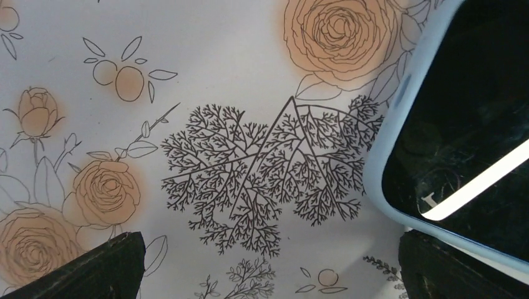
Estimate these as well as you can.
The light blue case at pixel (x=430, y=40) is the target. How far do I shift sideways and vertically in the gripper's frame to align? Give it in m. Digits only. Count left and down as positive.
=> (-0.050, -0.067)
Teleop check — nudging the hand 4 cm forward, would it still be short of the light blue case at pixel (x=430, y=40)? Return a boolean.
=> false
